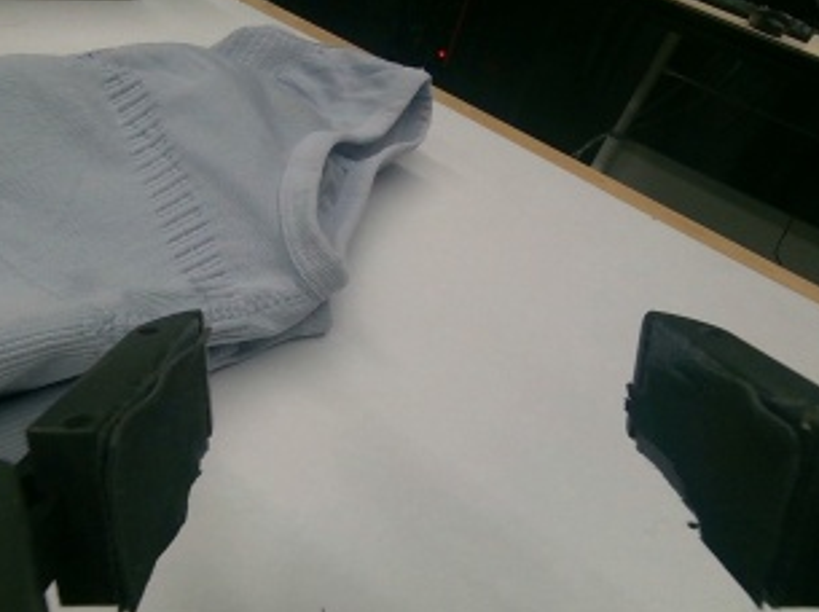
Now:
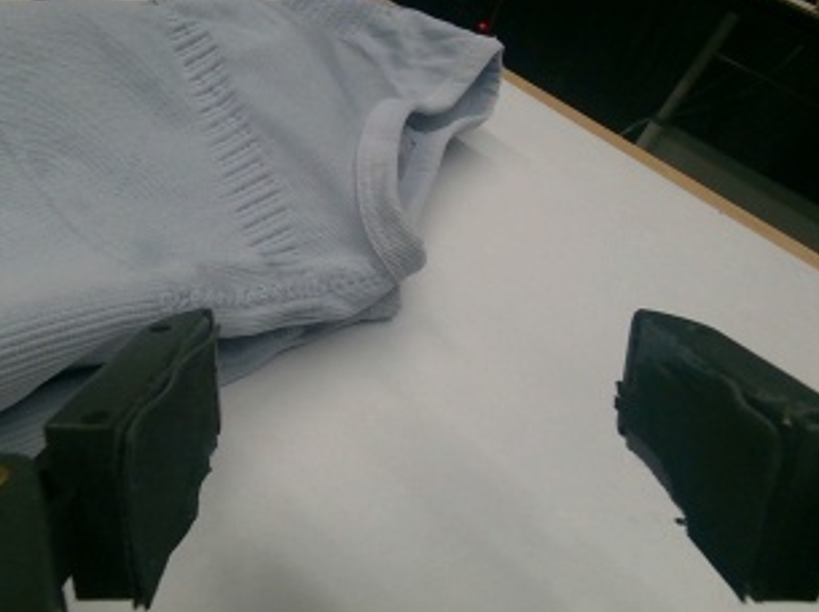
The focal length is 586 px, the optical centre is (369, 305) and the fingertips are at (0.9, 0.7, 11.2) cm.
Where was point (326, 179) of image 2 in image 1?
[252, 208]
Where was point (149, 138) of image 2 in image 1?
[83, 179]
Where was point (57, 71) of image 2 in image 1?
out of view
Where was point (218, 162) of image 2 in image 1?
[150, 198]
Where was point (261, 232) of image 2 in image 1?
[192, 260]
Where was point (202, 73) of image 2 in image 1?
[135, 119]
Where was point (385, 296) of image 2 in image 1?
[312, 313]
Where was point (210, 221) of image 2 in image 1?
[142, 252]
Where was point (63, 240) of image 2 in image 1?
out of view
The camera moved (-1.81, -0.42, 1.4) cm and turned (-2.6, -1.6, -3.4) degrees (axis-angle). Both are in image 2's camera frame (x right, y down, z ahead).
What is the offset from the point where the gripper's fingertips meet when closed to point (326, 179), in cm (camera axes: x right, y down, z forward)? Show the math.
Match in image 1: (252, 208)
Lens distortion: small
Without the rotation = (252, 208) rotated by (2.6, 1.6, 3.4) degrees = (275, 175)
Disparity in x = 275 - 326 = -51 px
Pixels from centre = 275 - 369 = -94 px
Depth = (focal length × move right - pixels from centre × move ahead) / disparity = (586 × (-1.81) - (-94) × 1.4) / (-51) = (-1060.66 - (-131.6)) / (-51) = -929.06 / (-51) = 18.2 cm
Right of the camera = (x - centre x) × depth / focal length = (326 - 369) × 18.2 / 586 = -1.3 cm
Down from the camera = (y - centre y) × depth / focal length = (179 - 305) × 18.2 / 586 = -3.9 cm
From the fingertips = (right, down, depth) - fingertips = (-1.3, -3.9, 18.2) - (0.9, 0.7, 11.2) = (-2.2, -4.6, 7.0) cm
If I closed now, would that point be between the fingertips? no
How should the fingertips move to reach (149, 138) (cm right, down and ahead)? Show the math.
Match in image 1: (83, 179)
Lens distortion: small
Without the rotation = (83, 179) rotated by (2.6, 1.6, 3.4) degrees = (109, 136)
Disparity in x = 109 - 149 = -40 px
Pixels from centre = 109 - 369 = -260 px
Depth = (focal length × move right - pixels from centre × move ahead) / disparity = (586 × (-1.81) - (-260) × 1.4) / (-40) = (-1060.66 - (-364)) / (-40) = -696.66 / (-40) = 17.4 cm
Right of the camera = (x - centre x) × depth / focal length = (149 - 369) × 17.4 / 586 = -6.5 cm
Down from the camera = (y - centre y) × depth / focal length = (138 - 305) × 17.4 / 586 = -5.0 cm
From the fingertips = (right, down, depth) - fingertips = (-6.5, -5.0, 17.4) - (0.9, 0.7, 11.2) = (-7.4, -5.7, 6.2) cm
If I closed now, would that point be between the fingertips? no
